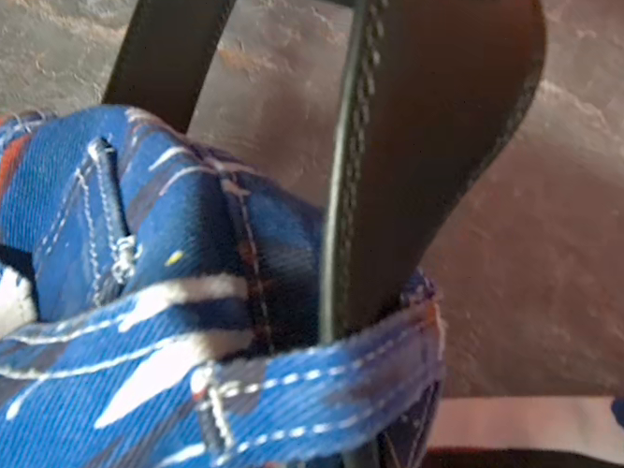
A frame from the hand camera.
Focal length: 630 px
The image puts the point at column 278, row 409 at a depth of 8.5 centimetres.
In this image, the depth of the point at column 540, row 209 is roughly 27.5 centimetres.
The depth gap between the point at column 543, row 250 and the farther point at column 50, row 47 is 8.3 centimetres.
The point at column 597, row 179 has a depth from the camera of 27.5 centimetres.
